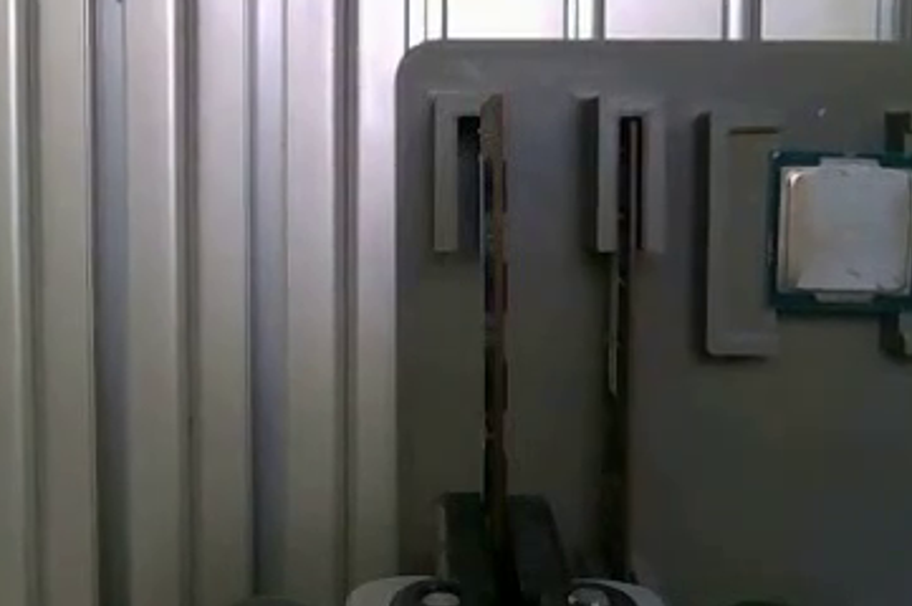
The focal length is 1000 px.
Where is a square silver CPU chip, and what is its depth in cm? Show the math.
Location: (842, 246)
Edges: (845, 308), (848, 156)
Size in the image = sqrt((848 - 845)^2 + (308 - 156)^2) = 152 px
Real size ≈ 3.5 cm
Depth = focal length * real size / size in the image = 1000 * 3.5 / 152 = 23.0 cm
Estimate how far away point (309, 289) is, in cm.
24.9
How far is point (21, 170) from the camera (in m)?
0.247
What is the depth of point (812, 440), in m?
0.244
